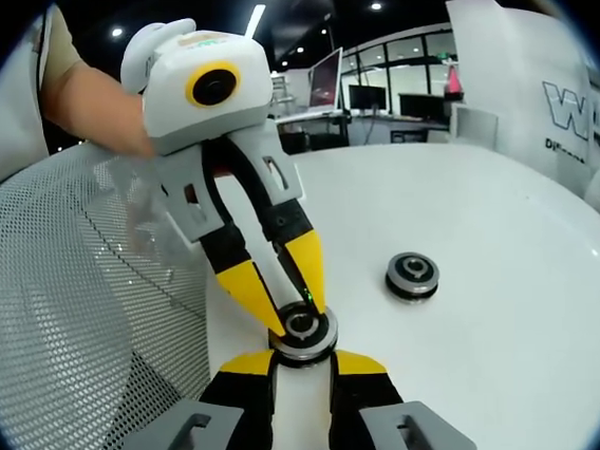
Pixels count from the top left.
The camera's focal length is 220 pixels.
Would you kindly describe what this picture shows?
A hand-held gripper with yellow-tipped jaws reaches down to a round metal part at the edge of a white table, with another set of yellow-tipped jaws at the bottom and an office-like room with screens behind.
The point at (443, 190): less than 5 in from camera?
no
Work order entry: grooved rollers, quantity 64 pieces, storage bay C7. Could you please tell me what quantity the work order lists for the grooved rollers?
The work order lists 64 pieces.
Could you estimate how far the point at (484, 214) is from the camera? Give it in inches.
9.5 in
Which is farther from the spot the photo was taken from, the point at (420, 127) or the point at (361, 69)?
the point at (361, 69)
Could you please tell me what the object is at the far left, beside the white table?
It is a grey mesh surface with many small holes, which looks like part of a basket or chair.
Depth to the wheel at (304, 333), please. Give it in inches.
4.5 in
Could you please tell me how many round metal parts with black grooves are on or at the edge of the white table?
Two round parts.
